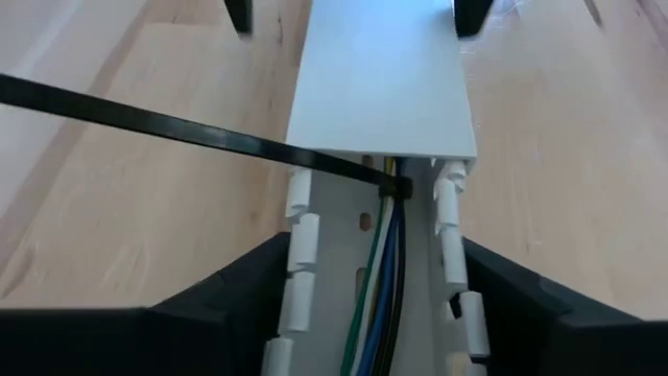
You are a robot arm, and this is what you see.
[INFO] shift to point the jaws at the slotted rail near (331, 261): Left: 0.5 inches; down: 0.6 inches.
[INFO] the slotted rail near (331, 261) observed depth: 5.2 inches.
